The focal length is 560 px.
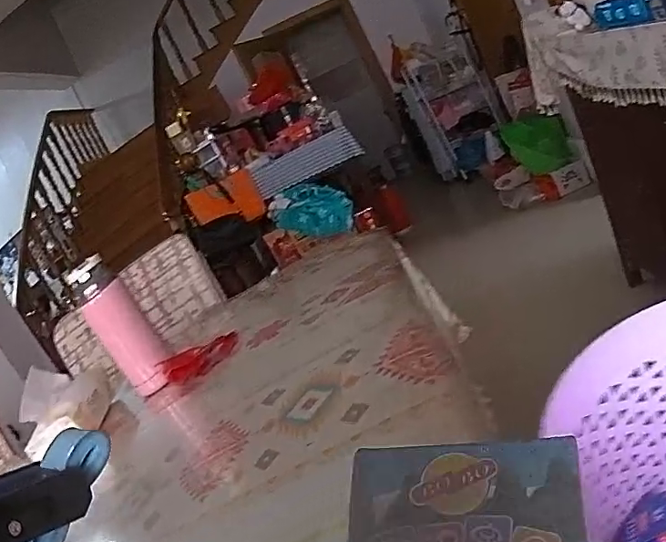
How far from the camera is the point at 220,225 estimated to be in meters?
2.943

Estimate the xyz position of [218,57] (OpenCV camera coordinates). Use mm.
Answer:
(-1132, -2013, 4903)

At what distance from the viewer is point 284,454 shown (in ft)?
1.215

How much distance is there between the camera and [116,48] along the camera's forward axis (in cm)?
516.3

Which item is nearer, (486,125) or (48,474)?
(48,474)

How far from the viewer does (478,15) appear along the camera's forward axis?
140.73 inches

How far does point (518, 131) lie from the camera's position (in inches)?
117.04

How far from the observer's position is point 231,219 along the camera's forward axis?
2975 mm

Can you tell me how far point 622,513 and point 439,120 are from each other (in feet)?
13.073

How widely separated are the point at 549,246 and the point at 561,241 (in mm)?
61

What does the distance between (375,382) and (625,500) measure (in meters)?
0.190

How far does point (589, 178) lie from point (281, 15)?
10.803 feet

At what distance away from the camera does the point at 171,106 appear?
3852 millimetres

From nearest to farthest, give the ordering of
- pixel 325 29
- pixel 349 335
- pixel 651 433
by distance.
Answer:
1. pixel 651 433
2. pixel 349 335
3. pixel 325 29

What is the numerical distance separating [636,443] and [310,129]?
305.5cm

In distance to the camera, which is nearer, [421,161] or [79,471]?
[79,471]

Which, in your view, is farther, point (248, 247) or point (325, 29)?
point (325, 29)

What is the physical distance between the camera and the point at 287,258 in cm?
288.7

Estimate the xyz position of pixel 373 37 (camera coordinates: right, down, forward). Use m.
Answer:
(0.255, -2.176, 4.879)

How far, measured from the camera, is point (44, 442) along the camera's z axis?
0.632 meters

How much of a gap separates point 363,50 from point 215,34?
4.508 ft

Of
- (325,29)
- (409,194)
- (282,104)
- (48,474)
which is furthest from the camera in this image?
(325,29)

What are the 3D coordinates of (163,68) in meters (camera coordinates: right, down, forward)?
(-1.497, -1.783, 4.456)
